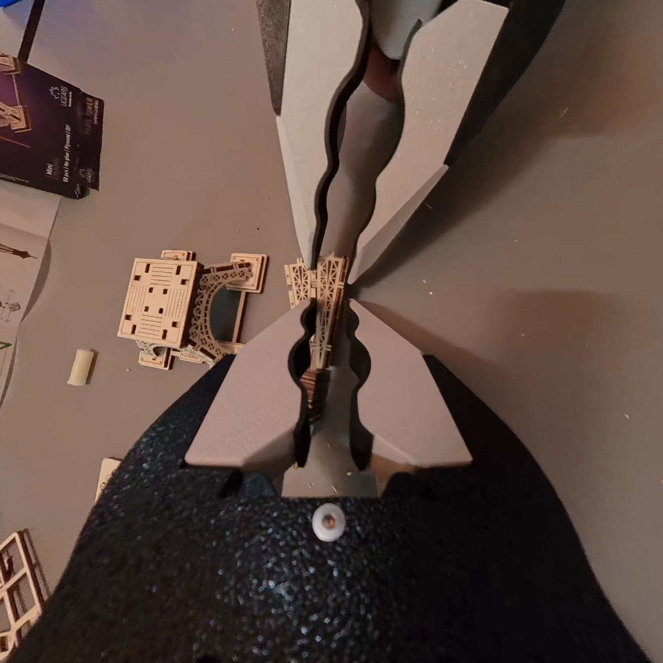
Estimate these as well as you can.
what is distance of the surface at (596,478) to the camera
Measure in millimetres.

121 mm.

Given the surface at (103,78) and the surface at (420,306), return the one closer to the camera.

The surface at (420,306).

For this image, determine the depth of the surface at (334,390). Measure in millimetres.

158 mm.

Now find how far the surface at (103,78) is from the surface at (625,402). Measure in millimetres.

444 mm.

Is the surface at (625,402) nearer than 72 mm to the camera or not? True or false?

False.

